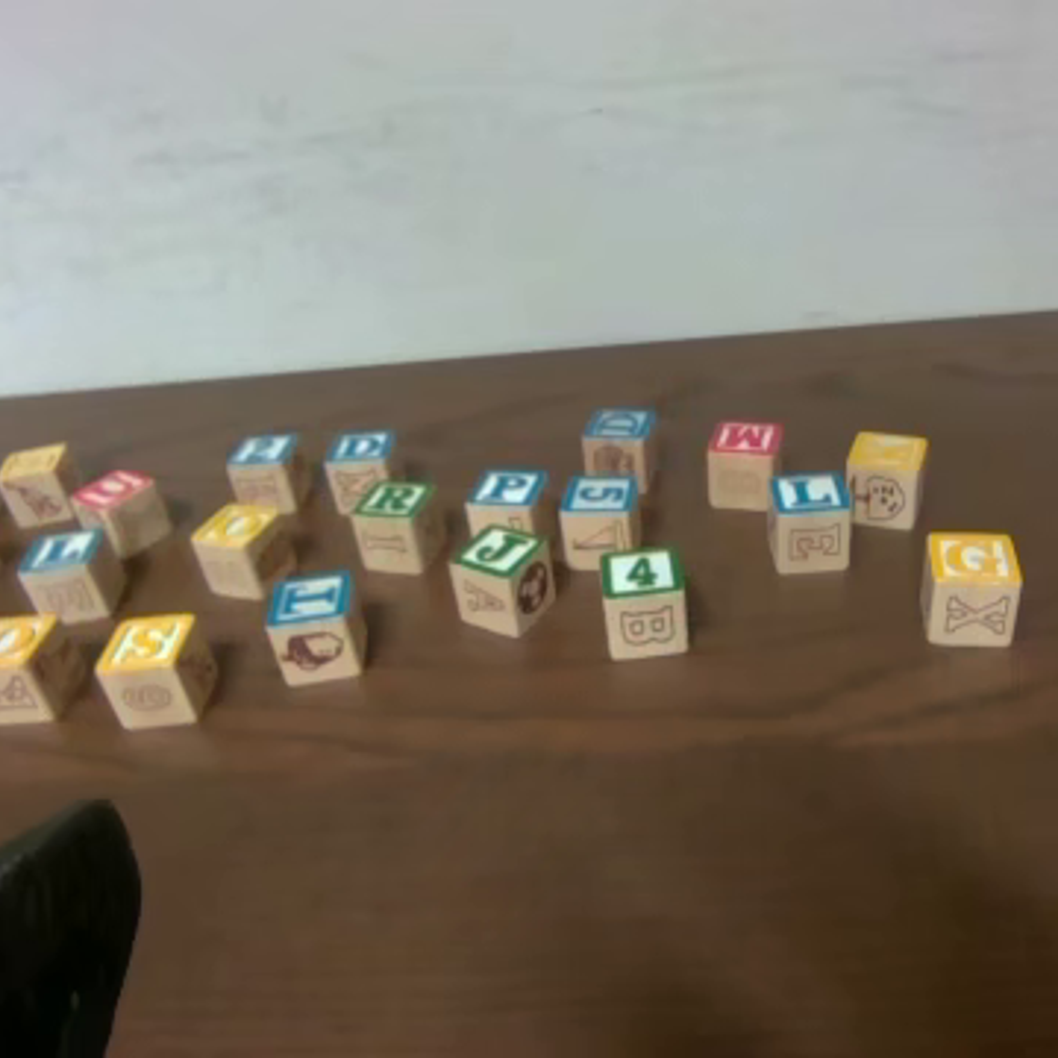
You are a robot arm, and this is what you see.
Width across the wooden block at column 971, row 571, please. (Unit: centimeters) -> 3.3 cm
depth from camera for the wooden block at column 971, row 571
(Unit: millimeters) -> 341 mm
